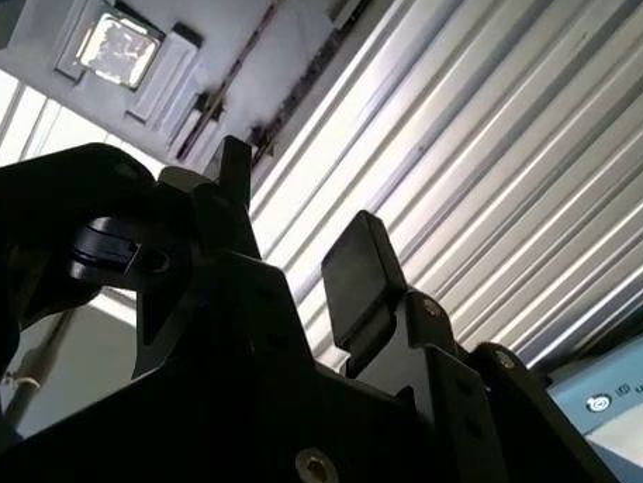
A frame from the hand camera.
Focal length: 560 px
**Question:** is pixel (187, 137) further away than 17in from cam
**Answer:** No.

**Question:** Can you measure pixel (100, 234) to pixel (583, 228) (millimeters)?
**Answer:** They're about 345mm apart.

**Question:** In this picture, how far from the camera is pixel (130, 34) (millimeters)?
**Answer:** It's roughly 278mm from the lens.

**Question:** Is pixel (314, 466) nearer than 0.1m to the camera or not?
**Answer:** Yes.

